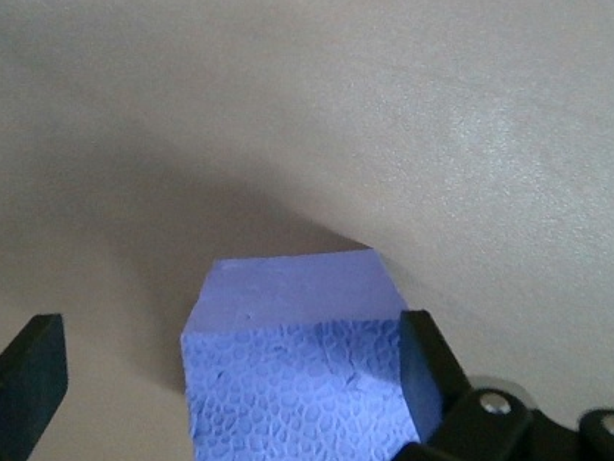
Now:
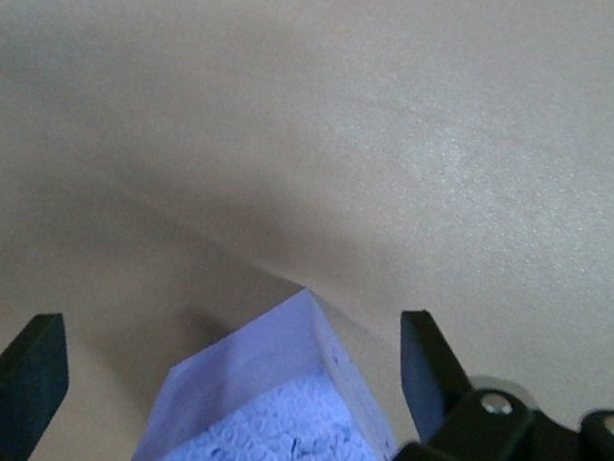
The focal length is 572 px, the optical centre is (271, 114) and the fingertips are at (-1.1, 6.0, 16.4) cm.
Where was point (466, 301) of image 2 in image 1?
[511, 271]
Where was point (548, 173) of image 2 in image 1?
[597, 143]
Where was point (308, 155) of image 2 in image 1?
[354, 124]
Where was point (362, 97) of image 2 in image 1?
[410, 66]
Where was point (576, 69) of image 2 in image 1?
out of view
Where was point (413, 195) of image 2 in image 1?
[459, 165]
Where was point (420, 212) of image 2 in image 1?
[466, 183]
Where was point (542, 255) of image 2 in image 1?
[589, 226]
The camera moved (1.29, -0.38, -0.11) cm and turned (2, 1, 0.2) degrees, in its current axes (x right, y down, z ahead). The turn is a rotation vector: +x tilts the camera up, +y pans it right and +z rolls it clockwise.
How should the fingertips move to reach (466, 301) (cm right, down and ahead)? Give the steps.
In image 1: (511, 271)
Lens distortion: small
With the camera's turn undone = (511, 271) rotated by (-2, -1, -0.2) degrees = (502, 291)
Disparity in x = 502 − 466 = 36 px
Pixels from centre = 502 − 271 = 231 px
Depth = (focal length × move right − pixels from centre × move ahead) / disparity = (572 × 1.29 − 231 × (-0.11)) / 36 = (737.88 − (-25.41)) / 36 = 763.29 / 36 = 21.2 cm
Right of the camera = (x − centre x) × depth / focal length = (466 − 271) × 21.2 / 572 = 7.2 cm
Down from the camera = (y − centre y) × depth / focal length = (301 − 114) × 21.2 / 572 = 6.9 cm
Offset = (right, down, depth) − fingertips = (7.2, 6.9, 21.2) − (-1.1, 6.0, 16.4) = (8.3, 0.9, 4.8) cm
Between the fingers? no
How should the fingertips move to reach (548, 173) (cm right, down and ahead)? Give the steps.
In image 1: (597, 143)
Lens distortion: small
With the camera's turn undone = (597, 143) rotated by (-2, -1, -0.2) degrees = (585, 162)
Disparity in x = 585 − 548 = 37 px
Pixels from centre = 585 − 271 = 314 px
Depth = (focal length × move right − pixels from centre × move ahead) / disparity = (572 × 1.29 − 314 × (-0.11)) / 37 = (737.88 − (-34.54)) / 37 = 772.42 / 37 = 20.9 cm
Right of the camera = (x − centre x) × depth / focal length = (548 − 271) × 20.9 / 572 = 10.1 cm
Down from the camera = (y − centre y) × depth / focal length = (173 − 114) × 20.9 / 572 = 2.2 cm
Offset = (right, down, depth) − fingertips = (10.1, 2.2, 20.9) − (-1.1, 6.0, 16.4) = (11.2, -3.8, 4.5) cm
Between the fingers? no
